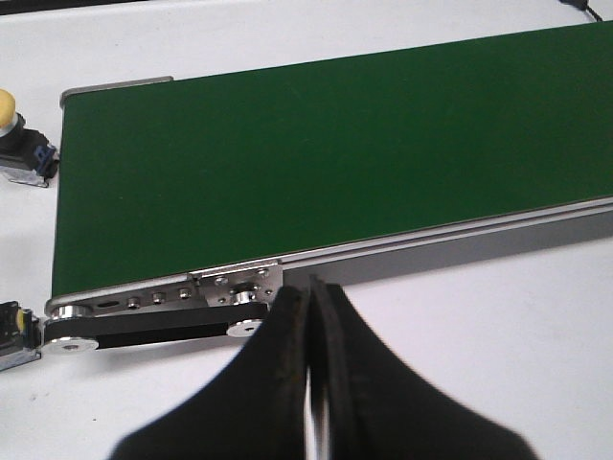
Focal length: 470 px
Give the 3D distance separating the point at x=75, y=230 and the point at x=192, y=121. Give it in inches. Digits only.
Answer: 4.0
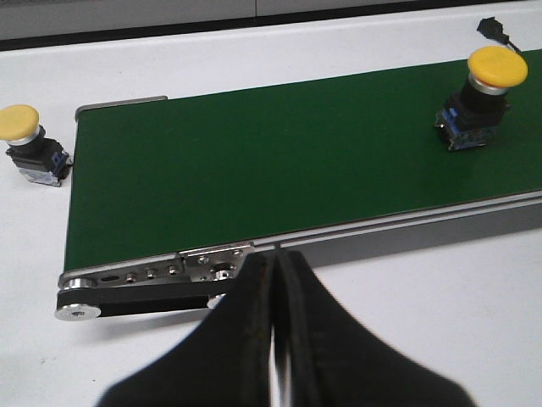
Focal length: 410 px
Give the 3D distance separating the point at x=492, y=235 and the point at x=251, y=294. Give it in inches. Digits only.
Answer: 13.9
